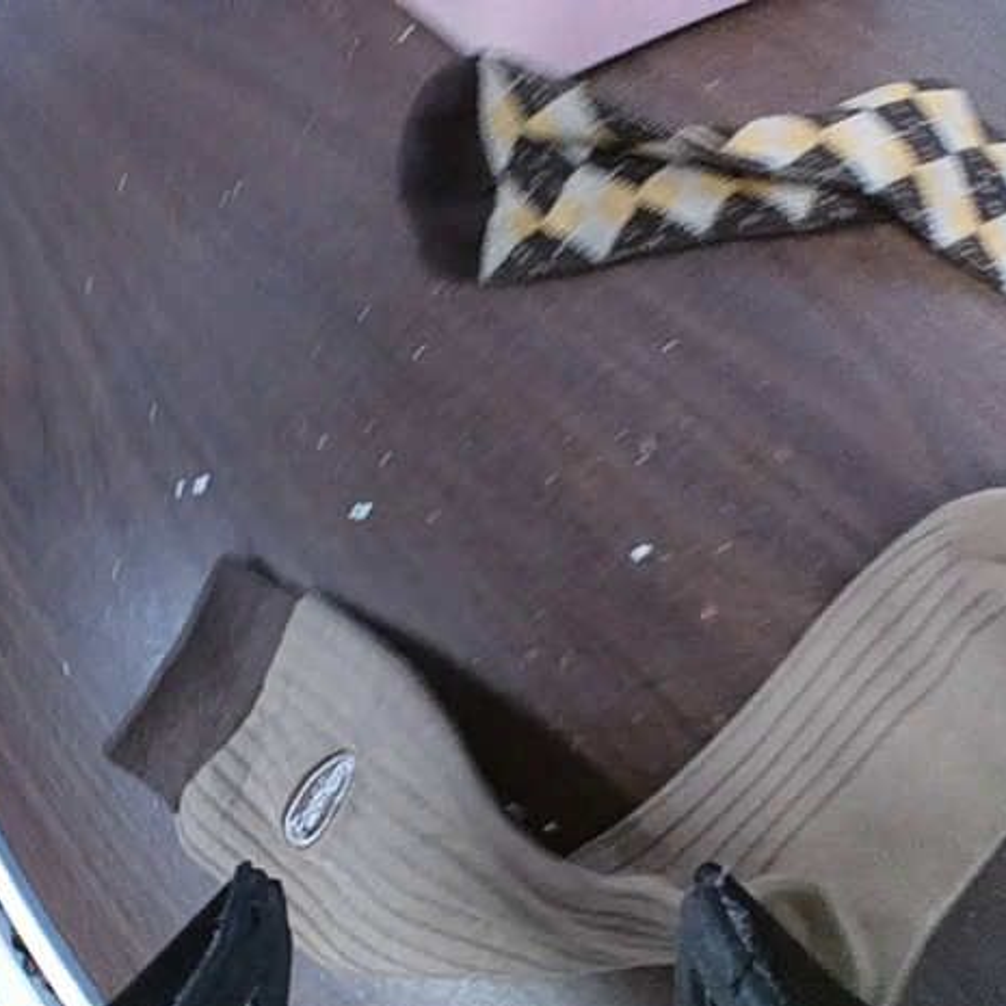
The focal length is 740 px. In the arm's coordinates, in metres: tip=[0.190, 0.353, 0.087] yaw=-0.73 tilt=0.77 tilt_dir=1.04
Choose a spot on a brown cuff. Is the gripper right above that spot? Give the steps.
Brown cuff: at (206, 686)
Where the gripper would land: (530, 857)
Gap right in the image ≈ -0.088 m
Gap up in the image ≈ 0.040 m
Image right, in the arm's axes = (cos(yaw), sin(yaw)) = (cos(-0.73), sin(-0.73)) = (0.745, -0.667)
Image up, in the arm's axes = (-sin(yaw), cos(yaw)) = (0.667, 0.745)
Move = gap right × image right + gap up × image up = -0.088 × (0.745, -0.667) + 0.040 × (0.667, 0.745) = (-0.039, 0.088) m
New position = tip + move = (0.190, 0.353) + (-0.039, 0.088) = (0.151, 0.441) m
Distance to move = √((-0.039)² + 0.088²) = 0.096 m
Lined up (within 0.02 m)? 0.096 ≥ 0.02, so no
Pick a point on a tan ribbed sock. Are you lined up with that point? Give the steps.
Tan ribbed sock: at (931, 704)
Where the gripper would land: (530, 857)
Gap right in the image ≈ 0.100 m
Gap up in the image ≈ 0.026 m
Image right, in the arm's axes = (cos(yaw), sin(yaw)) = (cos(-0.73), sin(-0.73)) = (0.745, -0.667)
Image up, in the arm's axes = (-sin(yaw), cos(yaw)) = (0.667, 0.745)
Move = gap right × image right + gap up × image up = 0.100 × (0.745, -0.667) + 0.026 × (0.667, 0.745) = (0.092, -0.047) m
New position = tip + move = (0.190, 0.353) + (0.092, -0.047) = (0.282, 0.306) m
Distance to move = √(0.092² + (-0.047)²) = 0.103 m
Lined up (within 0.02 m)? 0.103 ≥ 0.02, so no
